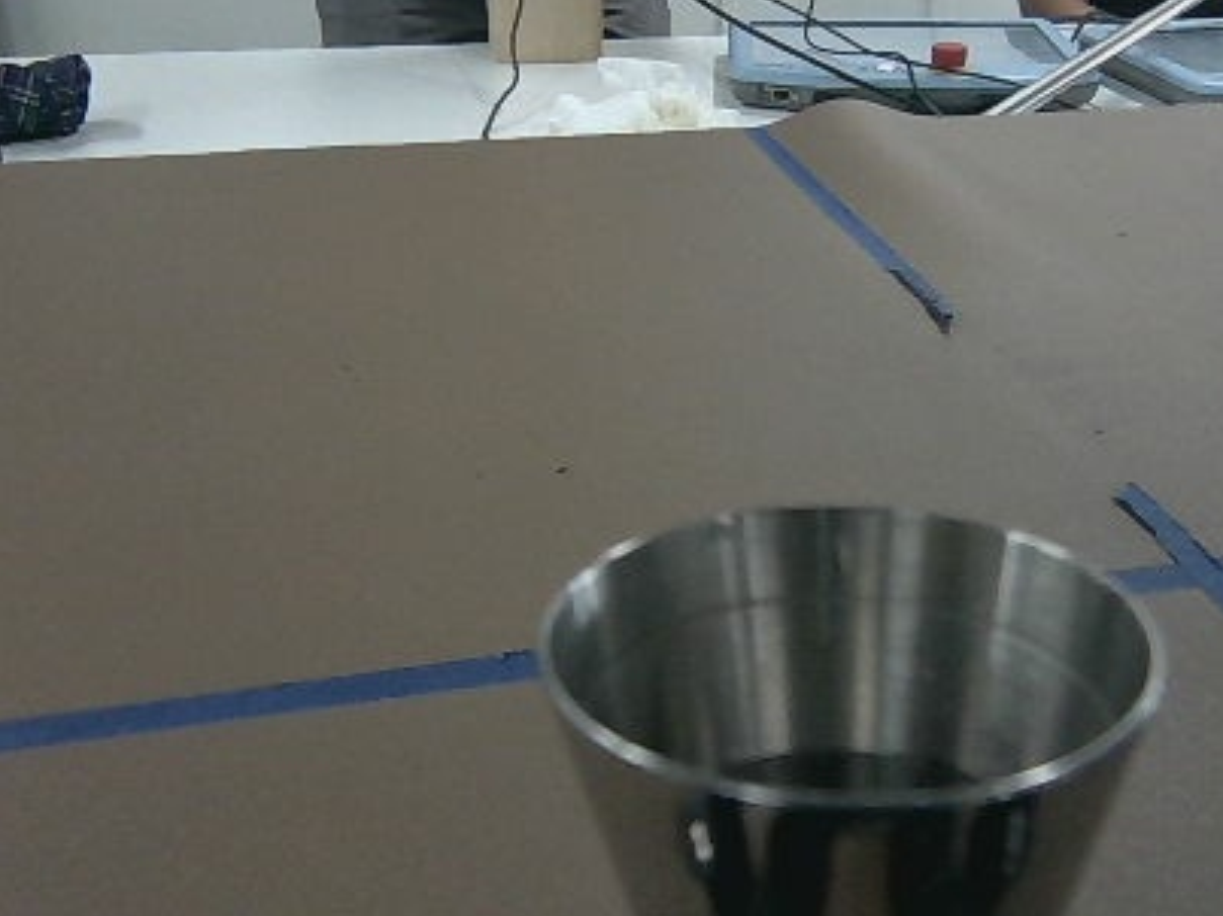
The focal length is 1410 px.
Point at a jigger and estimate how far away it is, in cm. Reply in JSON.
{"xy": [851, 726], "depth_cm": 13.8}
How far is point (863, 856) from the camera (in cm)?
11.1
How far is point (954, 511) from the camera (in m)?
0.365
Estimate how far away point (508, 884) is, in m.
0.246
